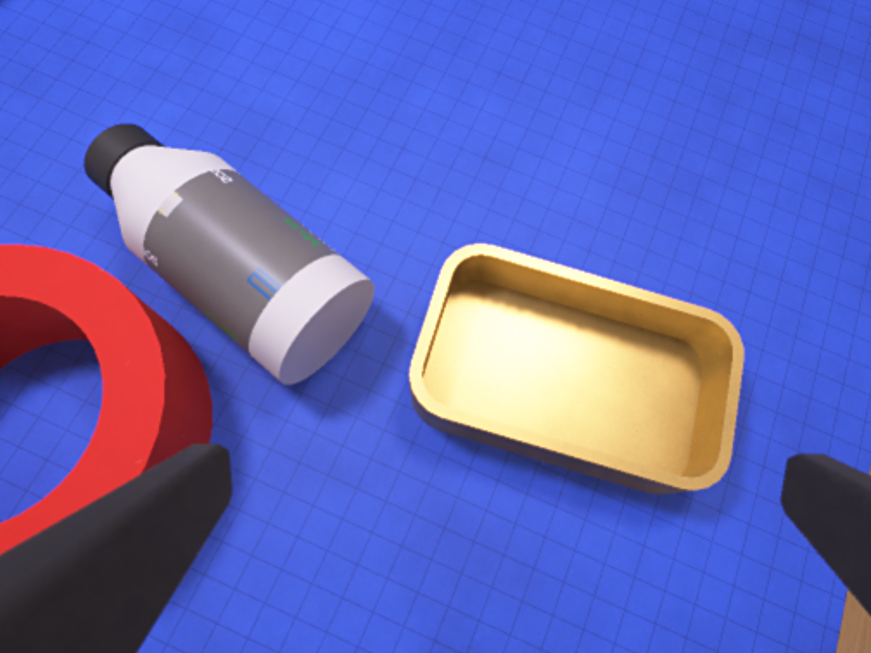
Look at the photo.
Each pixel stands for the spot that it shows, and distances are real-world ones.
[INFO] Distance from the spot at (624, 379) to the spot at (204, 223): 0.175 meters
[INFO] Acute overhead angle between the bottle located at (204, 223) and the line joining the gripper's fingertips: 39°
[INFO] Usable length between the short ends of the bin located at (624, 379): 0.114 meters
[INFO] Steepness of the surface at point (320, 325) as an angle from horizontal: 90°
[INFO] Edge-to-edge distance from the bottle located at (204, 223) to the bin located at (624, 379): 0.024 meters
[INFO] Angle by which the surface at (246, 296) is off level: 29°
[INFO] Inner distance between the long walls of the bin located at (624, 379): 0.064 meters
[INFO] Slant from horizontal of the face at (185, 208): 7°
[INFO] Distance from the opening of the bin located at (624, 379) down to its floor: 0.026 meters
